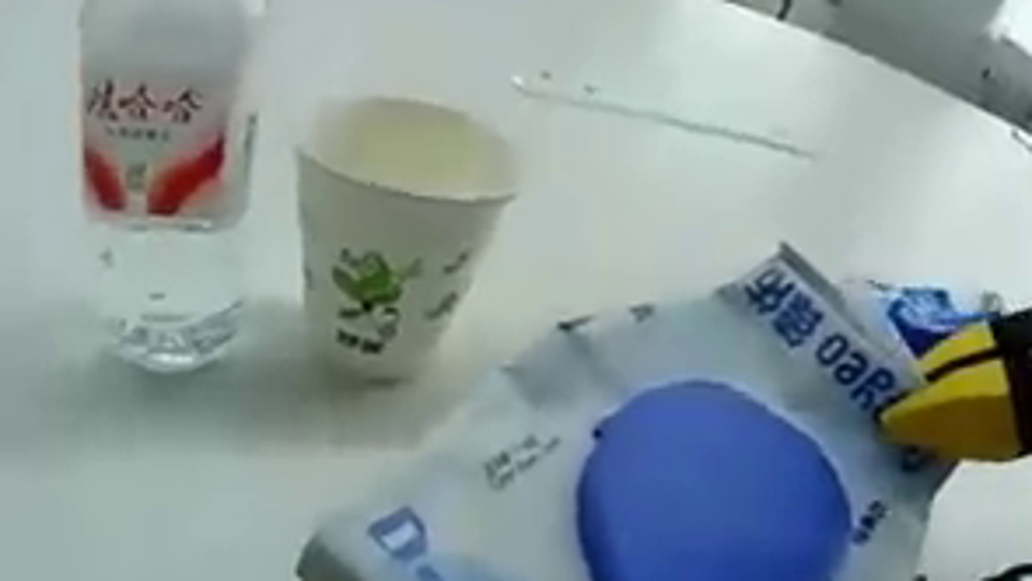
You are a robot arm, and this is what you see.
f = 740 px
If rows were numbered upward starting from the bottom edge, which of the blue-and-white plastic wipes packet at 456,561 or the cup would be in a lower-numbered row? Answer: the blue-and-white plastic wipes packet
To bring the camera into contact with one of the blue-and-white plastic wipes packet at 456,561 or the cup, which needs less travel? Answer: the blue-and-white plastic wipes packet
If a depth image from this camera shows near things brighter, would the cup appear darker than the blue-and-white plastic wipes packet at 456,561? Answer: yes
